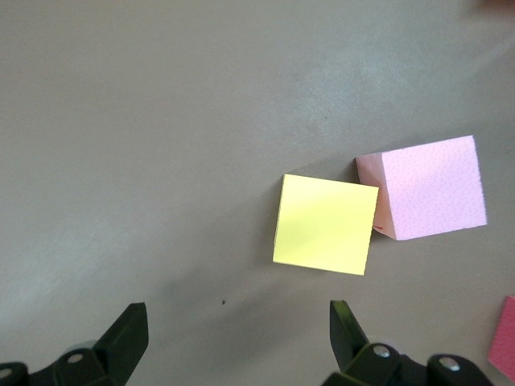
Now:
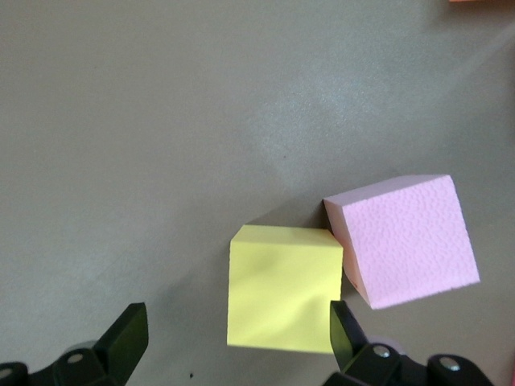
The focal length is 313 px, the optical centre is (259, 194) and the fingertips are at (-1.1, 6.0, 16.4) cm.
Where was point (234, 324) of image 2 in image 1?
[281, 245]
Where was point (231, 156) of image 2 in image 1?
[279, 112]
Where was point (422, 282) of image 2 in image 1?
[440, 221]
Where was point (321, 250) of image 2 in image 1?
[360, 188]
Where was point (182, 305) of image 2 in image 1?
[221, 240]
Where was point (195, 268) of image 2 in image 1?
[236, 207]
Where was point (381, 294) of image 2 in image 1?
[406, 228]
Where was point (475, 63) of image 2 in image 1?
[499, 52]
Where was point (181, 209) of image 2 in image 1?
[230, 155]
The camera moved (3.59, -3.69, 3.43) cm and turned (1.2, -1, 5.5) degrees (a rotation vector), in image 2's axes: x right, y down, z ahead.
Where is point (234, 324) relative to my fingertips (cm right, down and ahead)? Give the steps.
In image 1: (281, 245)
Lens distortion: small
Corrected for the turn = (281, 245) rotated by (-1.2, 1, -5.5) degrees = (292, 249)
Parallax in y = 249 - 324 = -75 px
Pixels from centre = 249 - 194 = 55 px
Depth = (focal length × move down - pixels from centre × move ahead) / parallax = (313 × (-3.69) - 55 × 3.43) / (-75) = (-1154.97 - 188.65) / (-75) = -1343.62 / (-75) = 17.9 cm
Right of the camera = (x - centre x) × depth / focal length = (234 - 259) × 17.9 / 313 = -1.4 cm
Down from the camera = (y - centre y) × depth / focal length = (324 - 194) × 17.9 / 313 = 7.4 cm
From the fingertips = (right, down, depth) - fingertips = (-1.4, 7.4, 17.9) - (-1.1, 6.0, 16.4) = (-0.3, 1.4, 1.5) cm
Is that point where the fingertips would close? maybe
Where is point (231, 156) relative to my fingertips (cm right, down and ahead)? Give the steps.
In image 1: (279, 112)
Lens distortion: small
Corrected for the turn = (279, 112) rotated by (-1.2, 1, -5.5) degrees = (277, 117)
Parallax in x = 277 - 231 = 46 px
Pixels from centre = 277 - 259 = 18 px
Depth = (focal length × move right - pixels from centre × move ahead) / parallax = (313 × 3.59 - 18 × 3.43) / 46 = (1123.67 - 61.74) / 46 = 1061.93 / 46 = 23.1 cm
Right of the camera = (x - centre x) × depth / focal length = (231 - 259) × 23.1 / 313 = -2.1 cm
Down from the camera = (y - centre y) × depth / focal length = (156 - 194) × 23.1 / 313 = -2.8 cm
From the fingertips = (right, down, depth) - fingertips = (-2.1, -2.8, 23.1) - (-1.1, 6.0, 16.4) = (-1.0, -8.8, 6.7) cm
Is that point where the fingertips would close? no
